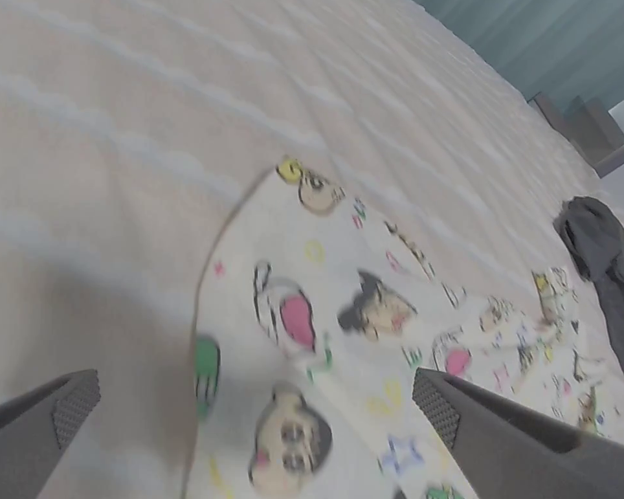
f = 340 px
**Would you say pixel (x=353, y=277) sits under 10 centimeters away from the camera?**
No

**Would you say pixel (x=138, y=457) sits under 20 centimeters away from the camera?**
Yes

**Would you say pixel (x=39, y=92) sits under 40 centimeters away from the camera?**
Yes

